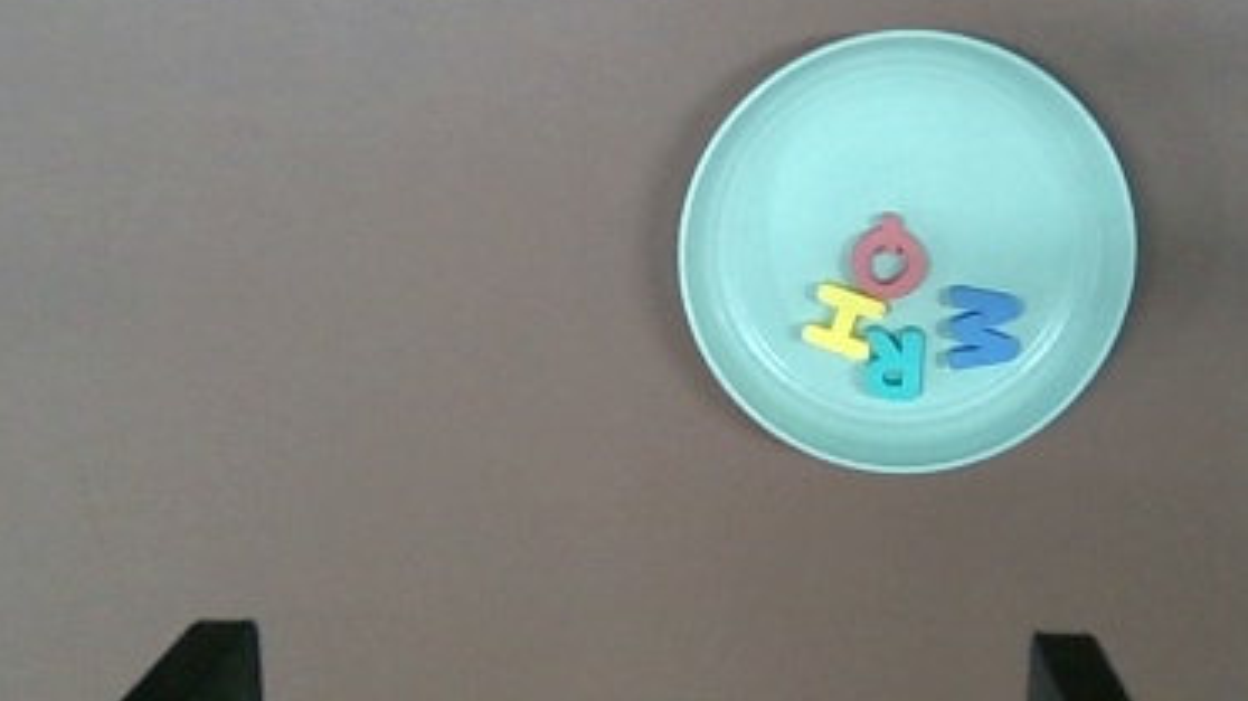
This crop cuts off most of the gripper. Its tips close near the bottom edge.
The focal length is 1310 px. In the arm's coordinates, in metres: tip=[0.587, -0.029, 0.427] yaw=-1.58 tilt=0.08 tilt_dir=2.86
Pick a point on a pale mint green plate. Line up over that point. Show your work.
Pale mint green plate: pixel (927, 125)
Spot straight below the gripper: (729, 190)
Offset right in the picture ~ 0.089 m
Offset up in the picture ~ 0.027 m
Picture right, in the arm's axes = (cos(yaw), sin(yaw)) = (cos(-1.58), sin(-1.58)) = (-0.009, -1.000)
Picture up, in the arm's axes = (-sin(yaw), cos(yaw)) = (1.000, -0.009)
Move = offset right * picture right + offset up * picture up = 0.089 * (-0.009, -1.000) + 0.027 * (1.000, -0.009) = (0.026, -0.089) m
New position = tip + move = (0.587, -0.029) + (0.026, -0.089) = (0.613, -0.118) m
Length of the move = sqrt(0.026**2 + (-0.089)**2) = 0.093 m
Lined up before moving (within 0.02 m)? 0.093 >= 0.02, so no
